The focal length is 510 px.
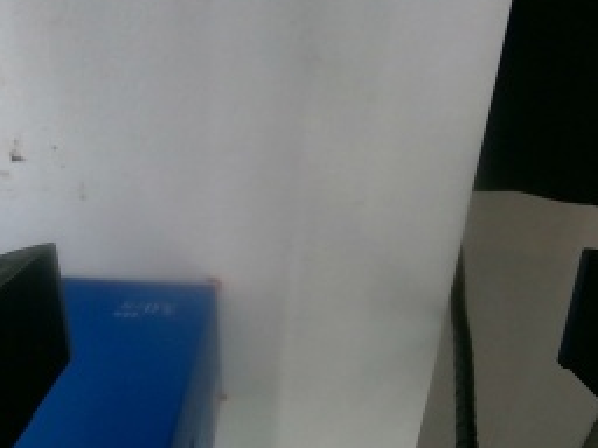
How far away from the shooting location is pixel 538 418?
121.7cm

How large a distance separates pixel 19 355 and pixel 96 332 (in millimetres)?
198

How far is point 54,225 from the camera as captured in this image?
294 mm

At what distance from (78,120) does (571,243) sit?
0.980 metres

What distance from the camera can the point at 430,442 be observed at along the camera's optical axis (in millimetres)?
1244

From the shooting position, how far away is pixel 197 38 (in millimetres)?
252

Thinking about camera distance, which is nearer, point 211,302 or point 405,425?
point 211,302

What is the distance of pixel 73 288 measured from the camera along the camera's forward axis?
0.975 ft

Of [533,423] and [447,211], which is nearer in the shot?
[447,211]

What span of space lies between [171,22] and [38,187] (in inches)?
4.87

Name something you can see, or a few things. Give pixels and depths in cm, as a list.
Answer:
- blue carton (117, 430): 20.4 cm
- sheet (234, 141): 27.4 cm

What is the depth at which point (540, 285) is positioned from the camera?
105.2 centimetres

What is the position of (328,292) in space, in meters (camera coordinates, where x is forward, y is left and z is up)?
(0.315, -0.018, -0.043)

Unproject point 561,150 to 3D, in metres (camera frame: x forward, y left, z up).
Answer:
(0.403, -0.199, 0.056)

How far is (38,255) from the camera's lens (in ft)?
0.268

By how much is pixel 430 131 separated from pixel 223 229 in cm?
12.7

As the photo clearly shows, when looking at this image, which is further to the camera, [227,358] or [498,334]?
[498,334]

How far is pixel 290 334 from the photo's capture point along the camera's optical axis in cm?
32.8
